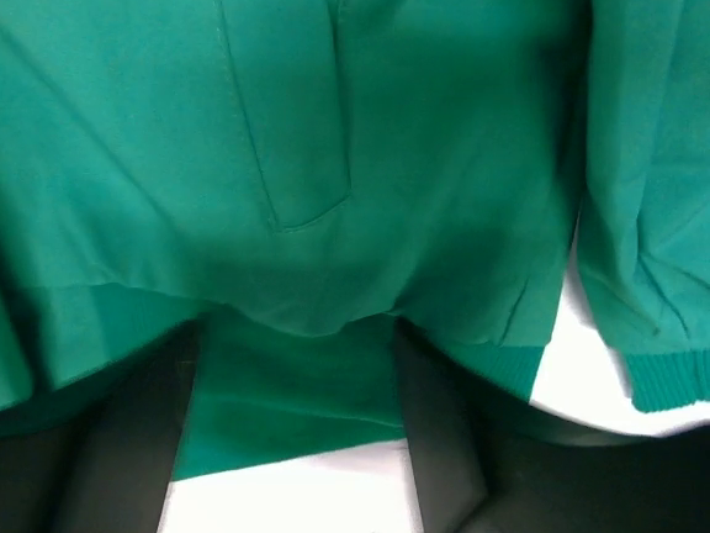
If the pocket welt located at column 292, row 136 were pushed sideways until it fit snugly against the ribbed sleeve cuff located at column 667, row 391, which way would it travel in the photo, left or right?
right
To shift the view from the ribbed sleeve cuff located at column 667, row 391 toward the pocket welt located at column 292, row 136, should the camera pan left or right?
left
